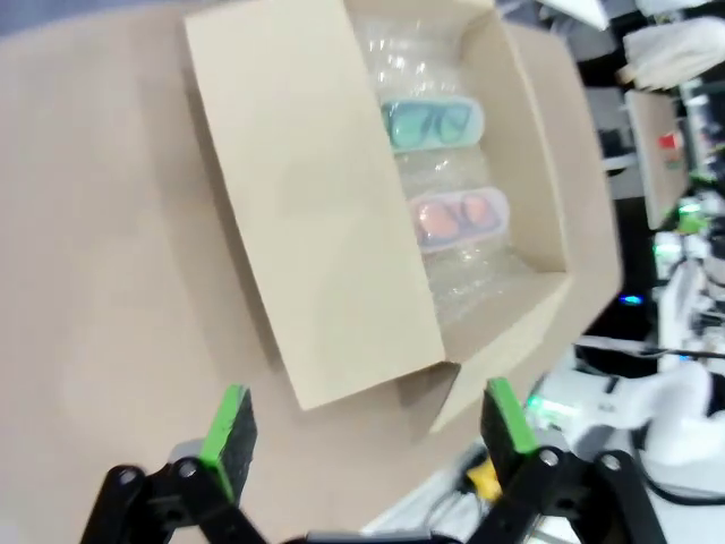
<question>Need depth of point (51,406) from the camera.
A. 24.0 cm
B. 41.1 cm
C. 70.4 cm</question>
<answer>A. 24.0 cm</answer>
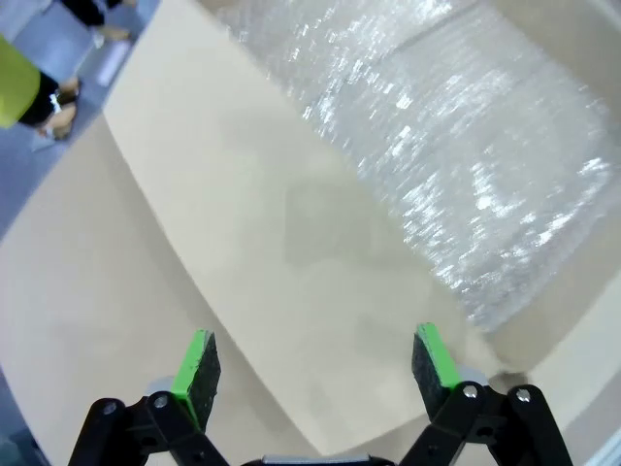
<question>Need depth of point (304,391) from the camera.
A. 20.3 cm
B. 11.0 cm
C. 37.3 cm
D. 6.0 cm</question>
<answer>A. 20.3 cm</answer>
